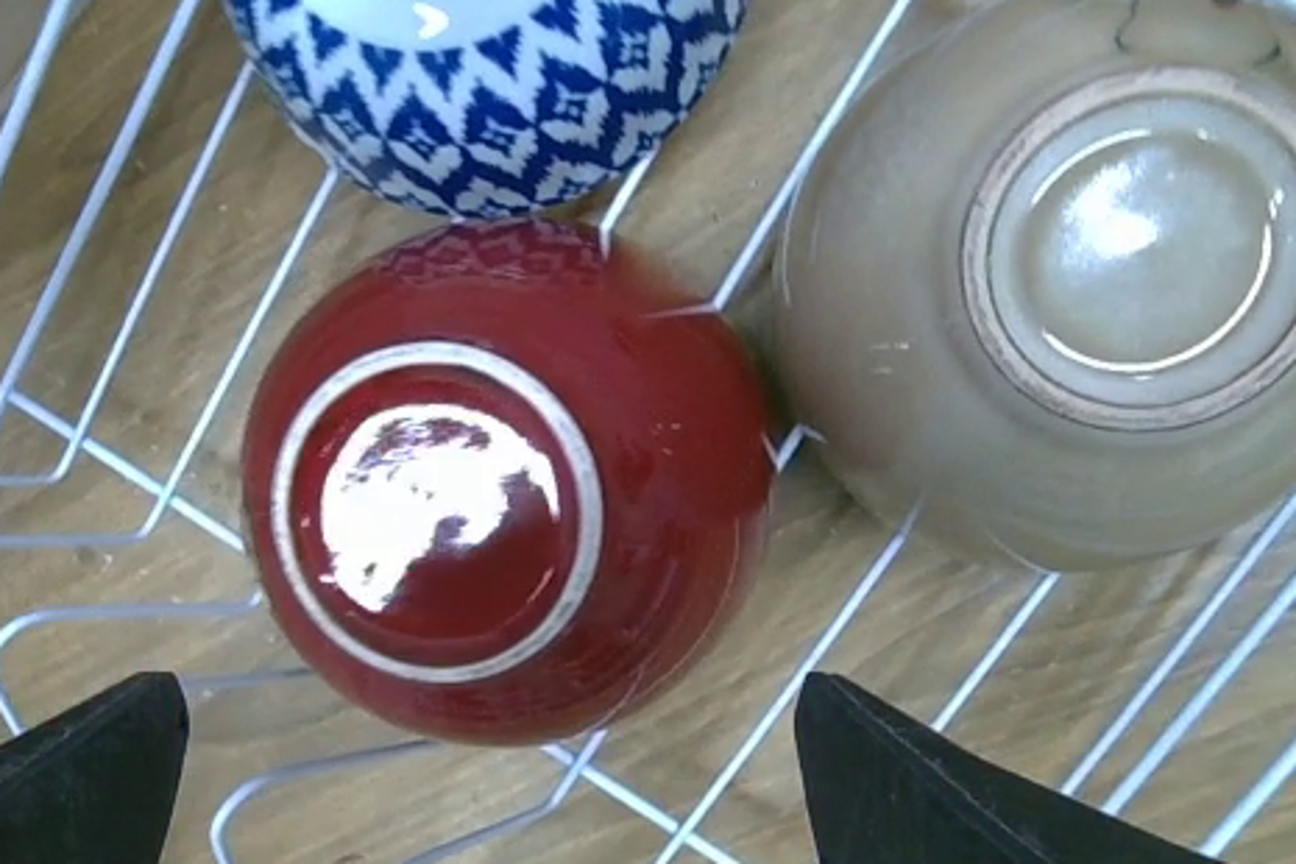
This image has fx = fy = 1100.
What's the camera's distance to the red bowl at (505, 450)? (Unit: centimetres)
roughly 18.2 cm
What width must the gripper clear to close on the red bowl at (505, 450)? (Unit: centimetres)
roughly 9.8 cm
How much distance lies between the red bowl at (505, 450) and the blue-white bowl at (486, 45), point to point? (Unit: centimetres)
roughly 7.5 cm
